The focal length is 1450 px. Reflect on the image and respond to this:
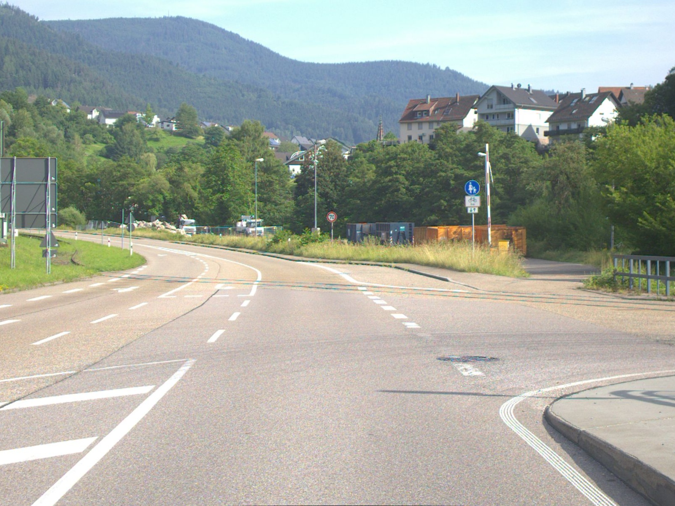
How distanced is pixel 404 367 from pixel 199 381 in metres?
2.52

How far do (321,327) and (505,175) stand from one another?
34431 mm

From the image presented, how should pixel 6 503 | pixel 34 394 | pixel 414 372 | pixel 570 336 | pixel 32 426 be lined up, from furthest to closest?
pixel 570 336 > pixel 414 372 > pixel 34 394 > pixel 32 426 > pixel 6 503

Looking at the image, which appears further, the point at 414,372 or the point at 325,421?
the point at 414,372

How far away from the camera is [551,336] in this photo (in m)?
21.9

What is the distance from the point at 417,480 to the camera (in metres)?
9.00

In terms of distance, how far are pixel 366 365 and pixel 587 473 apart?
7.85m

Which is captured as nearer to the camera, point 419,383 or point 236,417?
point 236,417

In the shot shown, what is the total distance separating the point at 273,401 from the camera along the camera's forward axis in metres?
13.1

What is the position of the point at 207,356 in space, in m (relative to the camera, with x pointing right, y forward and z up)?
(-1.65, 18.35, -1.30)

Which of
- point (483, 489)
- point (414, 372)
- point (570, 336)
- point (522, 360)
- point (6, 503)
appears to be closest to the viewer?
point (6, 503)

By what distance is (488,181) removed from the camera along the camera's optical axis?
5766cm

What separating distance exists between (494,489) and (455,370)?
7.67 metres

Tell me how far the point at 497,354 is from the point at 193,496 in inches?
409

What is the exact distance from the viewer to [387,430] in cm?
1117

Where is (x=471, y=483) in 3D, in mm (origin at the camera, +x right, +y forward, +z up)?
(824, 8881, -1407)

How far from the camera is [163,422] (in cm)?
1171

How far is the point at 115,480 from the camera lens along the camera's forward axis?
9047 mm

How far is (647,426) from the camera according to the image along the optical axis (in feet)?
34.2

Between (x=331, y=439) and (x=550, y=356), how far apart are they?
26.6 ft

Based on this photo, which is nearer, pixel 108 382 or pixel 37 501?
pixel 37 501

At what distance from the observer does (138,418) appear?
11998mm

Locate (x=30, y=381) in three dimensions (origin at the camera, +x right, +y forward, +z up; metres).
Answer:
(-3.23, 15.20, -1.34)
